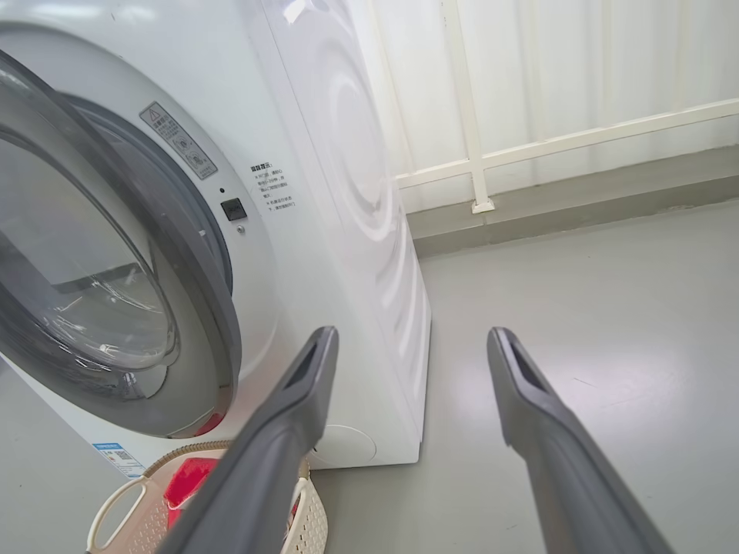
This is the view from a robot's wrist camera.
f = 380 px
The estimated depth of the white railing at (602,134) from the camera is 1.069m.
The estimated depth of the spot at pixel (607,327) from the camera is 0.733m.
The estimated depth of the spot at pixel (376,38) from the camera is 1.095m.
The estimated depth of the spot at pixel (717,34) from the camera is 0.935m.
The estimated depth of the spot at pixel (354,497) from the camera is 0.594m.
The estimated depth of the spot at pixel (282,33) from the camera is 0.372m.
